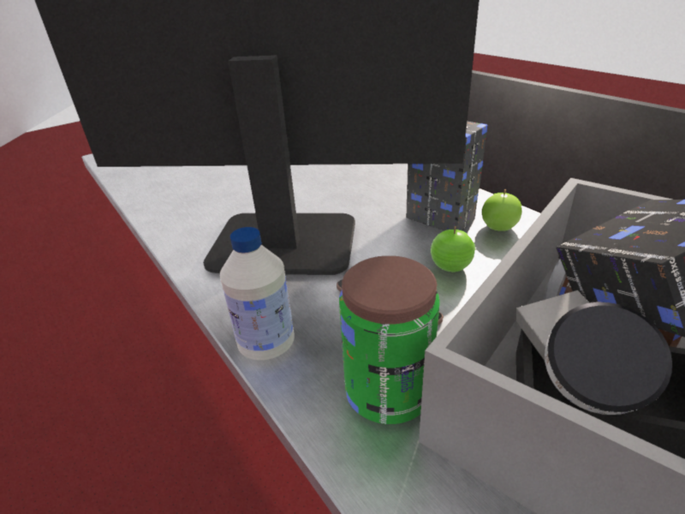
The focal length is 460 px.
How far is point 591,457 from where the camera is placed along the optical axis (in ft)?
0.999

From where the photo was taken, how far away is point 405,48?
1.794 ft

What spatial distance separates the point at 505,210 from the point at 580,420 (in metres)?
0.436

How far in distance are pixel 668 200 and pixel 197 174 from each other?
2.737 ft

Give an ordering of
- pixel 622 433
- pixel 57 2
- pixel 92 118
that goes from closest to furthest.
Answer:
pixel 622 433
pixel 57 2
pixel 92 118

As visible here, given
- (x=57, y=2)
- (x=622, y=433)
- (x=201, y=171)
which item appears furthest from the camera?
(x=201, y=171)

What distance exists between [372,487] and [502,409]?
13.8 cm

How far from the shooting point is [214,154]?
2.130ft

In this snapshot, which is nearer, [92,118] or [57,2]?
[57,2]

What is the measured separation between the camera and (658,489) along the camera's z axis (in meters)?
0.282

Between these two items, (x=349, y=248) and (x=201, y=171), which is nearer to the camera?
(x=349, y=248)

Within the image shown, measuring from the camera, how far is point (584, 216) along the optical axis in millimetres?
600

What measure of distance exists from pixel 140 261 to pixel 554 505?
6.876 feet

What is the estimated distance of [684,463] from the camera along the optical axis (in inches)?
10.71

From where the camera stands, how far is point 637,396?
33.5 centimetres

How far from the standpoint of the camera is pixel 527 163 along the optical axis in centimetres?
106.3

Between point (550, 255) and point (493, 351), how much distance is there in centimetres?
17.3

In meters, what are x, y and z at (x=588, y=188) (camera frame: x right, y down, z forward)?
(0.314, -0.087, 0.580)

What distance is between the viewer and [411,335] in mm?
375

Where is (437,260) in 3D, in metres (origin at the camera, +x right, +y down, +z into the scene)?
(0.130, 0.005, 0.625)

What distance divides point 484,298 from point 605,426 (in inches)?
5.52

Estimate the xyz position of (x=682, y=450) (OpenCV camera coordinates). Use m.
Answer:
(0.287, 0.163, 0.385)

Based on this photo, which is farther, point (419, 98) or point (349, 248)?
point (349, 248)
